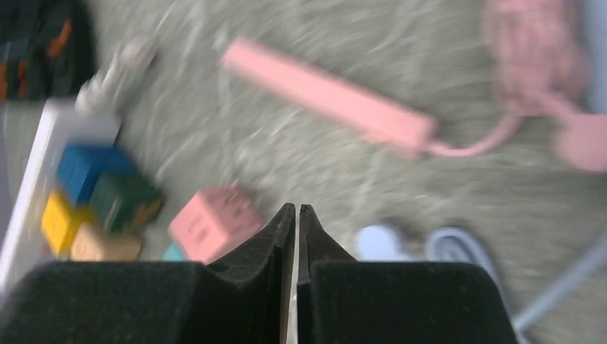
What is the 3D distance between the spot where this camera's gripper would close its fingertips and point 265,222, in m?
0.203

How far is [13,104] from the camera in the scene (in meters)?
0.537

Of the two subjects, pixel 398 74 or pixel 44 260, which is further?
pixel 44 260

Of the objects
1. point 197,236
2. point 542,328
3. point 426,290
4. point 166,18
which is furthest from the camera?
point 166,18

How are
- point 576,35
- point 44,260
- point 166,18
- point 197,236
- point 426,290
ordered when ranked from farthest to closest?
1. point 44,260
2. point 166,18
3. point 197,236
4. point 576,35
5. point 426,290

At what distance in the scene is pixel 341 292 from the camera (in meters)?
0.031

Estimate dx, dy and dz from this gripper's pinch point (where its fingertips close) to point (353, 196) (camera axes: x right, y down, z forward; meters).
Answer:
(0.049, 0.006, 0.151)

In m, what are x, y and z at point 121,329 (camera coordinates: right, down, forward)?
(-0.018, 0.015, 0.029)

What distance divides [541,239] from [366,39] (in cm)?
22.1

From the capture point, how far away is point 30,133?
52.4 cm

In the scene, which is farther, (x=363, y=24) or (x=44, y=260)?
(x=44, y=260)

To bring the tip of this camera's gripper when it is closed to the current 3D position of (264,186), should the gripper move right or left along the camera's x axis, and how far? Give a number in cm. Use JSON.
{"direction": "left", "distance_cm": 4.3}

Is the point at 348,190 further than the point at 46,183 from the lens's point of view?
No

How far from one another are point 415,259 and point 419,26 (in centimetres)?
20.4

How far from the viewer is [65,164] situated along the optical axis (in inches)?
15.07

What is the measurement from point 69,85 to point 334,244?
499 mm

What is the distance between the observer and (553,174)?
0.235 metres

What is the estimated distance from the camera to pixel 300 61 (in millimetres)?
311

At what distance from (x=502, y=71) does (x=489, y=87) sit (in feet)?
0.049

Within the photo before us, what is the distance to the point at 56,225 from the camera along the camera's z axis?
399 millimetres

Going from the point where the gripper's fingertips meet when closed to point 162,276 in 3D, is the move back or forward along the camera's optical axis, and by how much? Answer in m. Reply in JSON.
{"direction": "back", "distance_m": 0.117}

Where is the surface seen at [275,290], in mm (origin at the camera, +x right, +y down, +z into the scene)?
(-8, 29, 74)

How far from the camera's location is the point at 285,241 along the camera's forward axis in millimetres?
97

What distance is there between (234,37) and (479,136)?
0.267 metres

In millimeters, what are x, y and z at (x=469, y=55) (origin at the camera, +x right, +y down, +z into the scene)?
(131, -93, 250)

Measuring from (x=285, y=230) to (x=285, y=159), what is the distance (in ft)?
0.738

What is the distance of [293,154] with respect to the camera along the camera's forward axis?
1.060 ft
